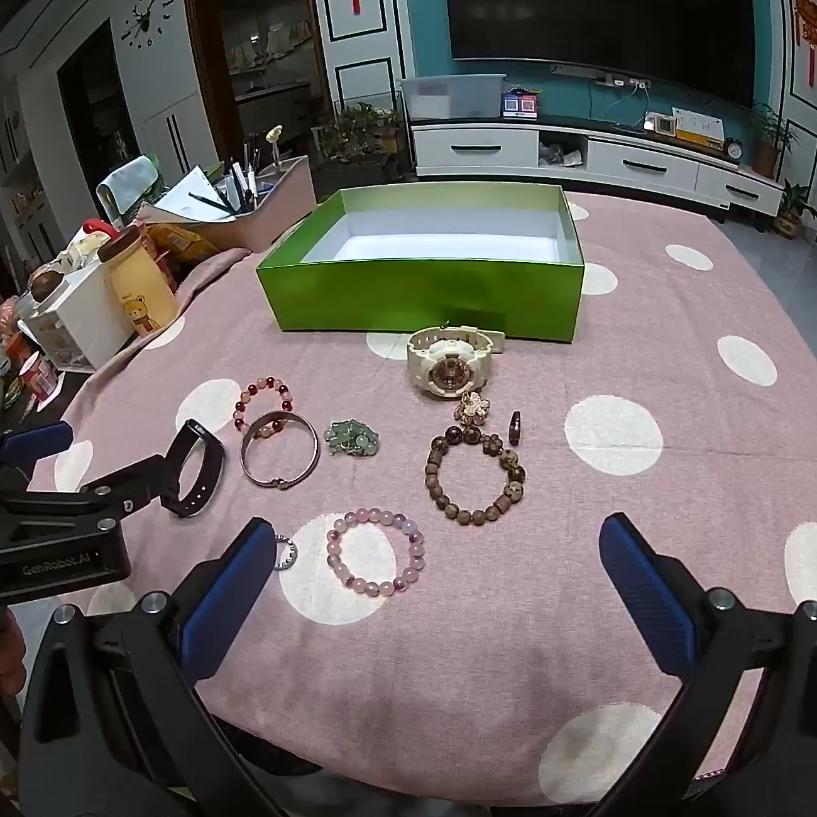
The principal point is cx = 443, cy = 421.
Report the vector from the camera to the cream watch as three numbers in m, with axes x right, y down, z forward.
Answer: (0.005, -0.033, 0.257)
quick one: x, y, z of the yellow bottle from the camera in m? axes x right, y down, z forward.
Answer: (-0.363, -0.144, 0.354)
